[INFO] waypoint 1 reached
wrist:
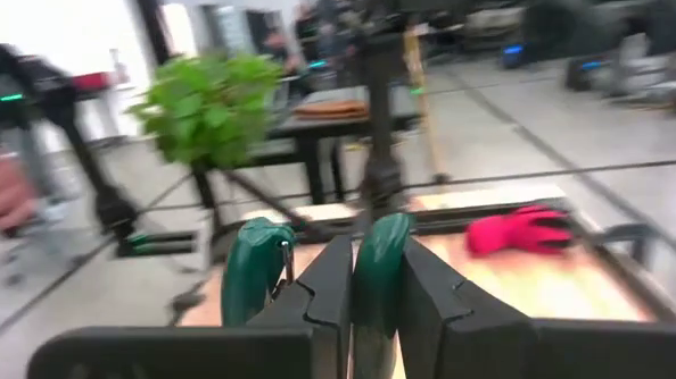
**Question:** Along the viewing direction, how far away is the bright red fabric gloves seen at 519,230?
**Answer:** 0.66 meters

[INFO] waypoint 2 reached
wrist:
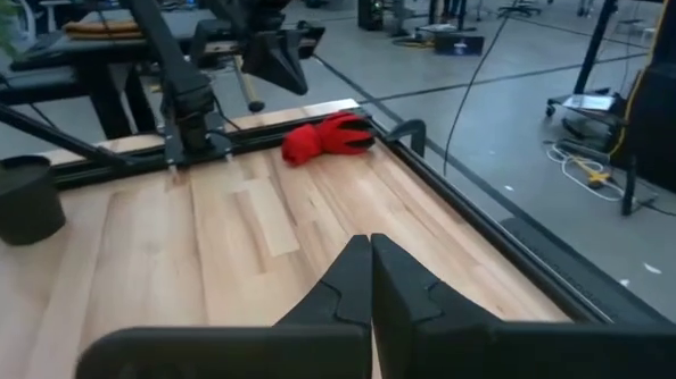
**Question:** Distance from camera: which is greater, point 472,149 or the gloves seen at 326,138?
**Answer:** point 472,149

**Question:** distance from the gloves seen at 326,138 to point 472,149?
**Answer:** 2.02 meters

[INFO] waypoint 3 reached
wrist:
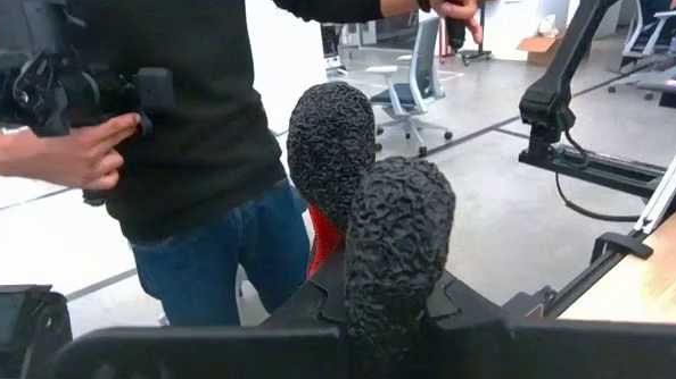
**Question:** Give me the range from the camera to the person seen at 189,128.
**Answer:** 0.53 meters

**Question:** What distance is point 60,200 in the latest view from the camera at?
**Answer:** 2.96 meters

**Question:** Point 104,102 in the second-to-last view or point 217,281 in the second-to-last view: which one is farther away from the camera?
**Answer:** point 104,102 in the second-to-last view

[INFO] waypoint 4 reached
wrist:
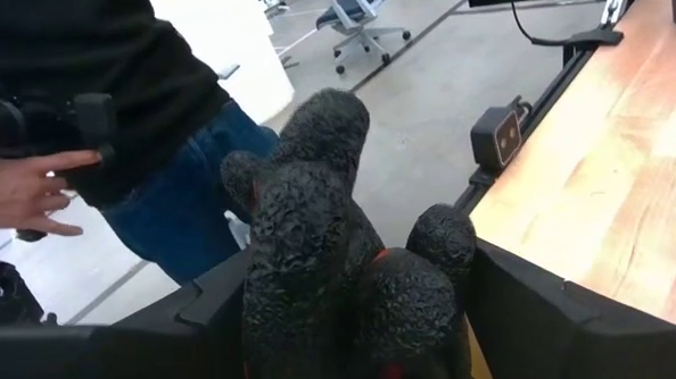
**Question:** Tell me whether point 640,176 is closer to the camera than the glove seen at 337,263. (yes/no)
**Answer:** no

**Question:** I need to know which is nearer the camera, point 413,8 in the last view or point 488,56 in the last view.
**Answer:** point 488,56 in the last view

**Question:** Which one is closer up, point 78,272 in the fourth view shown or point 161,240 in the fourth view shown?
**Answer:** point 161,240 in the fourth view shown

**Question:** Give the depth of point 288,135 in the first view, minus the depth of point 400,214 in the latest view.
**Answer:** -0.34 meters

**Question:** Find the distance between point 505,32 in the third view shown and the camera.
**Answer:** 5.58 meters

